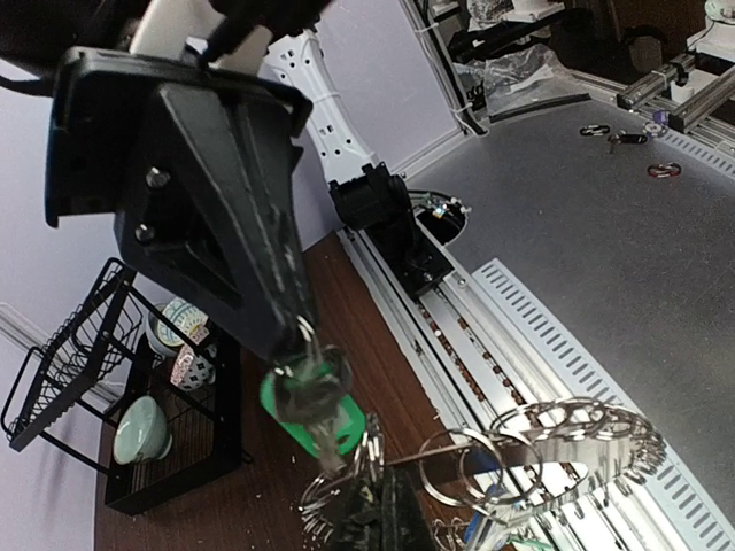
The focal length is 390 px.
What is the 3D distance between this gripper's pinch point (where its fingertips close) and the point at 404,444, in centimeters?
31.1

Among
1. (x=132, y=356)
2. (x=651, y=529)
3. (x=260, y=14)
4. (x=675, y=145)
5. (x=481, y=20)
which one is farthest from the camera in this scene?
(x=481, y=20)

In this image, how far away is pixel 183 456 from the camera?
503 millimetres

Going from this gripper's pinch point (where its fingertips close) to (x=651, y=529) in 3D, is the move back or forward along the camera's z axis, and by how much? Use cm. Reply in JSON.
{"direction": "forward", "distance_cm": 12.4}

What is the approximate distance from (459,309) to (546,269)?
0.377 feet

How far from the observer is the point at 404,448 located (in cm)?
37.9

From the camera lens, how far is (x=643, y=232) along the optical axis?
0.383 metres

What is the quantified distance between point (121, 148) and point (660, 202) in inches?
20.93

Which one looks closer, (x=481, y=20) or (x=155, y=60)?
(x=155, y=60)

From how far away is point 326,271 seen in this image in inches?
24.83

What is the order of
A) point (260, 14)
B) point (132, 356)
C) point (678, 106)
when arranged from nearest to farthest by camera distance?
point (260, 14)
point (132, 356)
point (678, 106)

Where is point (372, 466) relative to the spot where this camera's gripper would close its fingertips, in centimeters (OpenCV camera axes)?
(-0.2, -0.7, -0.4)

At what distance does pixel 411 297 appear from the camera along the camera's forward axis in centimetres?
50.0

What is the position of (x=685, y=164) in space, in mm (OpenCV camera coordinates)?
(425, -170, 402)

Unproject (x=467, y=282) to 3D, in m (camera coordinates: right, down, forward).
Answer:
(0.111, -0.005, 0.473)

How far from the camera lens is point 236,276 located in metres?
0.092

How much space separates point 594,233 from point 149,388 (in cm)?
81.7

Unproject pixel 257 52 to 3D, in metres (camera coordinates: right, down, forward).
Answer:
(-0.045, -0.087, 0.120)

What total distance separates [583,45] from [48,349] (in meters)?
3.319

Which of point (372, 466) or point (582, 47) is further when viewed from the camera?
point (582, 47)

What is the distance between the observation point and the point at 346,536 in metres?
0.062

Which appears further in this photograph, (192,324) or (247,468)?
(192,324)

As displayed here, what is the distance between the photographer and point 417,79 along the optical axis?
2.063 feet

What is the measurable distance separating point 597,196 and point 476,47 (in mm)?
766

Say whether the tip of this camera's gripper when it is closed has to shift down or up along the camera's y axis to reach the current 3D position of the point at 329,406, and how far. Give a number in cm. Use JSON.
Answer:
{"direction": "up", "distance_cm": 2.0}

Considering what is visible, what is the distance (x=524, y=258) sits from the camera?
45.4 cm

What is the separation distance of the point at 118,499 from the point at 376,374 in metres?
0.439
